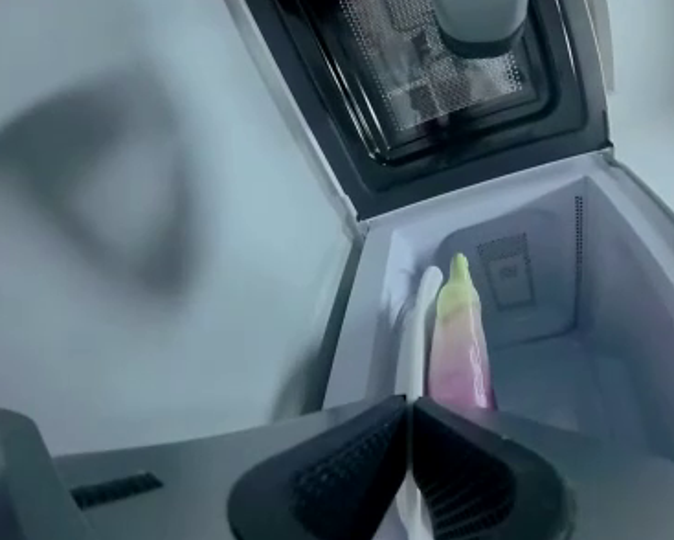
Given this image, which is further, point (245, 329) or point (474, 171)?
point (474, 171)

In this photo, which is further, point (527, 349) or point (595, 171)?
point (527, 349)

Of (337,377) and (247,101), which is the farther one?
(247,101)

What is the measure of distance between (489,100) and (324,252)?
0.19 meters

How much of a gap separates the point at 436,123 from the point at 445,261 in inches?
5.48

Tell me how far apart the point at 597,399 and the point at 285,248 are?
39.1 cm

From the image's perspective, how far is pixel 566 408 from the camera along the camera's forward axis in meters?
0.25

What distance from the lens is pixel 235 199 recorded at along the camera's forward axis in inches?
7.11

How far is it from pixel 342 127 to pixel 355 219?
8.8 centimetres

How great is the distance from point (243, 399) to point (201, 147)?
14.7 centimetres

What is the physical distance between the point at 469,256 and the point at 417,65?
20.1cm

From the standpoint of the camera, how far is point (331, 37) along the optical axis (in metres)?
0.19

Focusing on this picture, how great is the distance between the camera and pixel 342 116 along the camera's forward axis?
0.720ft

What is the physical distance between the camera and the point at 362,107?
0.21m

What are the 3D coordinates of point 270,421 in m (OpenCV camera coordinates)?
(-0.042, 0.088, 0.157)

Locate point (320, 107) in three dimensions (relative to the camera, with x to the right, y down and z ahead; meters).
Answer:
(-0.019, -0.135, 0.218)

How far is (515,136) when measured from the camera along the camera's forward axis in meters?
0.17

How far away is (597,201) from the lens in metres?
0.15

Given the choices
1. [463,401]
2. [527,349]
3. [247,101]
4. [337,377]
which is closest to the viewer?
[463,401]

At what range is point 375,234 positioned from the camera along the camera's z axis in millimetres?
267

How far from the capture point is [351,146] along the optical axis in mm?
231

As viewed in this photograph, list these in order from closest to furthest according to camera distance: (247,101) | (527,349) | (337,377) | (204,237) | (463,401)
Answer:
(463,401) < (204,237) < (337,377) < (247,101) < (527,349)

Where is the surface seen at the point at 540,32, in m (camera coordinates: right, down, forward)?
(0.132, -0.174, 0.124)
